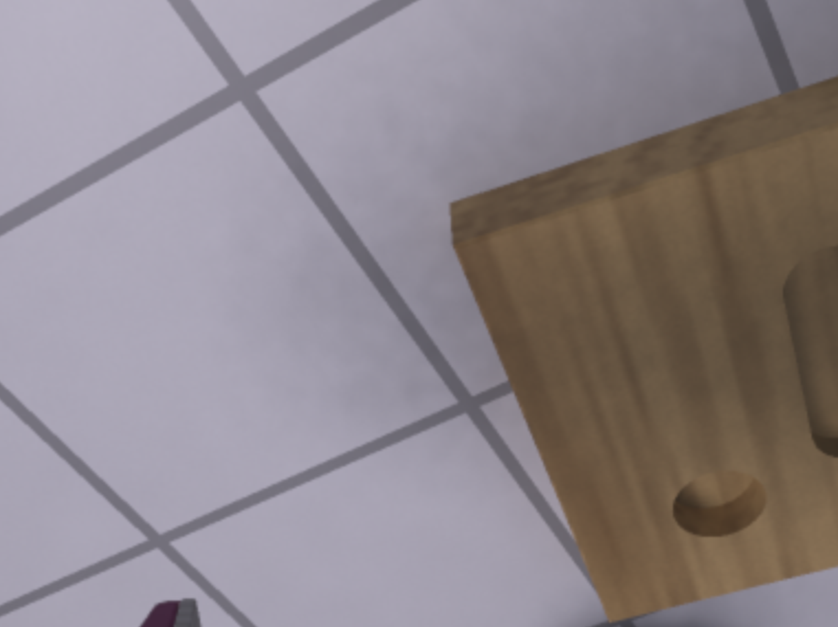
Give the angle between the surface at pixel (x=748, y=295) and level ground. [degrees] 0°
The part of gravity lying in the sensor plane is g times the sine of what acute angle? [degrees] 35°
